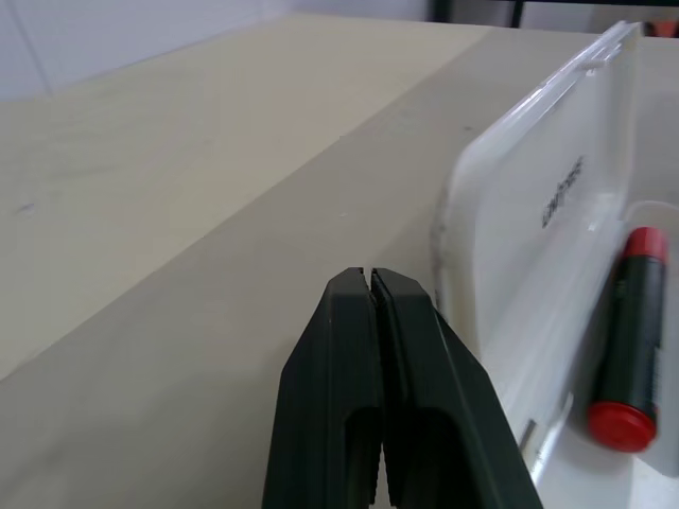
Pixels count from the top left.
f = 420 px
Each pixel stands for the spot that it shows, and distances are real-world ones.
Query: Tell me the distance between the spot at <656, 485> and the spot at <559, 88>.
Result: 118 millimetres
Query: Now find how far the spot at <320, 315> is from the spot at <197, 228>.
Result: 186 millimetres
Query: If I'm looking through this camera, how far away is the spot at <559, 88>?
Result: 121 millimetres
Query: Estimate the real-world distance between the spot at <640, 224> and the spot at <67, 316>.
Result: 282 millimetres
